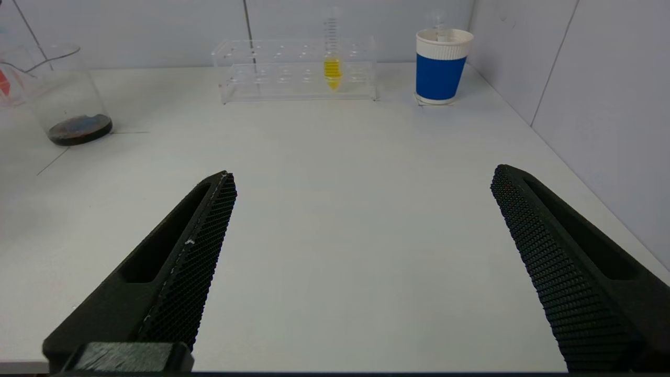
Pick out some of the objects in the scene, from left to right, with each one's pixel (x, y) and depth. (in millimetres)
- clear plastic beaker: [60, 92]; 392 mm
- clear test tube rack: [292, 69]; 543 mm
- blue paper cup: [442, 55]; 451 mm

